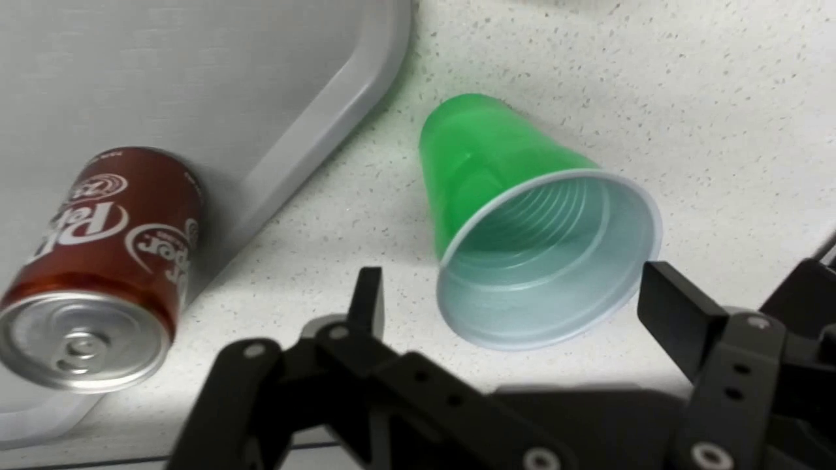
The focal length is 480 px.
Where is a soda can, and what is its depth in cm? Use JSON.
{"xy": [108, 254], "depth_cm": 17.3}
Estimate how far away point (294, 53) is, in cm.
22.6
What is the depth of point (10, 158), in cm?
22.6
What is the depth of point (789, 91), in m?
0.31
